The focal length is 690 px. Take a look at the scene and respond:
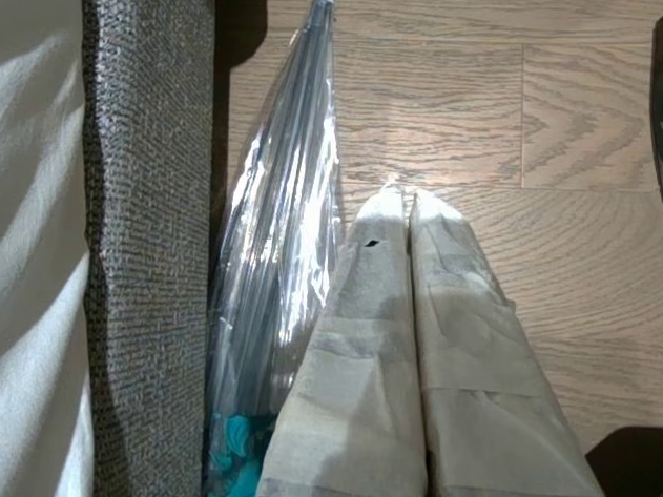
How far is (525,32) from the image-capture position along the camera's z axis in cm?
62.9

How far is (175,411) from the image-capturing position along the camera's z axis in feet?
1.37

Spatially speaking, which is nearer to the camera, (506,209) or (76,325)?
(76,325)

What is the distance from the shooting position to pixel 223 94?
637 mm

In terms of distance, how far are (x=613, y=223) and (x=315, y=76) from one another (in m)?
0.30

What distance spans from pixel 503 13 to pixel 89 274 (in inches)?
18.84

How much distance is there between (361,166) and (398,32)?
131mm

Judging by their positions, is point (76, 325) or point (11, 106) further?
point (76, 325)

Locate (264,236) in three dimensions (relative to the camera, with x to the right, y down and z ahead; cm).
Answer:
(-5.9, -1.0, 59.1)

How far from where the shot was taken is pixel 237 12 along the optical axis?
640 millimetres

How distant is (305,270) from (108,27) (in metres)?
0.31

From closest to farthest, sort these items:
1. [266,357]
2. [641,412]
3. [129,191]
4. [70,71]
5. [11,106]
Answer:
[11,106] → [70,71] → [129,191] → [266,357] → [641,412]

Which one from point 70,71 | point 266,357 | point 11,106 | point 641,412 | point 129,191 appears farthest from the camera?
point 641,412

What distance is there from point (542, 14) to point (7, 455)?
0.58 metres

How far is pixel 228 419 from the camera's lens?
0.53 m

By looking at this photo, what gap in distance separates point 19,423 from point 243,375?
1.055ft

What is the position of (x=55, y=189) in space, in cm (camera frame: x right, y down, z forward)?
(-10.4, -2.2, 25.7)

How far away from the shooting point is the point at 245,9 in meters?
0.64

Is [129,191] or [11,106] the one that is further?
[129,191]

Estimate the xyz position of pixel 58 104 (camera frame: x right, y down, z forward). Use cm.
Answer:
(-10.4, -5.5, 26.2)

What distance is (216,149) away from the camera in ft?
2.07

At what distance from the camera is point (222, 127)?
635mm

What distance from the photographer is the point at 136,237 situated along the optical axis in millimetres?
339
